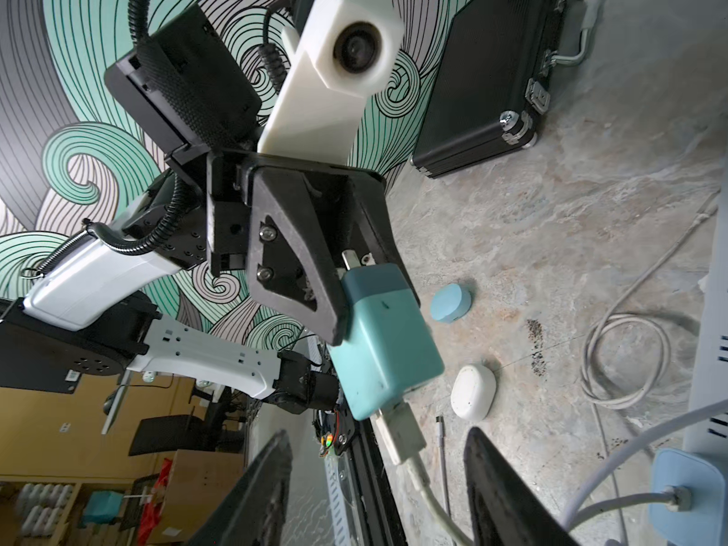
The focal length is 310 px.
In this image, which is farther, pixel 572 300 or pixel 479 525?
pixel 572 300

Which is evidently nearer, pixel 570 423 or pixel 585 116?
pixel 570 423

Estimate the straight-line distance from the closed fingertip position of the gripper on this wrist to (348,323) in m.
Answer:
0.038

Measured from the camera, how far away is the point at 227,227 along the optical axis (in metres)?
0.161

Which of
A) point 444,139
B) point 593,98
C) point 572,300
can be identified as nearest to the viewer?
point 572,300

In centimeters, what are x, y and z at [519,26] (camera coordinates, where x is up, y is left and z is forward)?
(32.1, -21.8, 42.0)

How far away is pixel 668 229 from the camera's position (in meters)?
0.259

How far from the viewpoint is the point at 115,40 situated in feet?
1.685

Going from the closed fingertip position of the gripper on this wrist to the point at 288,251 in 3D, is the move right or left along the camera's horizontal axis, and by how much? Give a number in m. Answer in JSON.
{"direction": "left", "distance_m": 0.040}

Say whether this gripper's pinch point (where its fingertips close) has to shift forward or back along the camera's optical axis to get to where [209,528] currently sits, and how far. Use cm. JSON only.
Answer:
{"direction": "back", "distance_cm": 3.3}

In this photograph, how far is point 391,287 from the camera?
4.53 inches

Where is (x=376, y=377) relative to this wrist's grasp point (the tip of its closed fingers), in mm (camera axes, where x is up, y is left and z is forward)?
(17, -2, 8)

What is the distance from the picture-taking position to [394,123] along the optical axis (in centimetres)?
69.0

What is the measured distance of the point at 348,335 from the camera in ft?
0.375

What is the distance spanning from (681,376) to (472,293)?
21.5 cm

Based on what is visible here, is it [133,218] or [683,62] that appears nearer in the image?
[133,218]

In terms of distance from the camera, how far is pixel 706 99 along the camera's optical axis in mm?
265

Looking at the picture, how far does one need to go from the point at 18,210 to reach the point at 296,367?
61.1 cm

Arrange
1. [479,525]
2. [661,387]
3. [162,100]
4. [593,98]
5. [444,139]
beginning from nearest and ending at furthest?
[479,525] → [162,100] → [661,387] → [593,98] → [444,139]

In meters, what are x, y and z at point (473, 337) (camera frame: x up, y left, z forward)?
(-0.076, -0.141, 0.389)

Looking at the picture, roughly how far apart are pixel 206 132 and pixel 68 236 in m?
0.678

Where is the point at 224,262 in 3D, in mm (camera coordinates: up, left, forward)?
(6, 77, 172)

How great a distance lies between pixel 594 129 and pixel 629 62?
0.074 meters

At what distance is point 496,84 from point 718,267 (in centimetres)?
32.6

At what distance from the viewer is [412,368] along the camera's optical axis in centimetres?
10.3

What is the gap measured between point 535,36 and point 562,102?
0.089 meters

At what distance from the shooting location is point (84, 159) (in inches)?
23.09
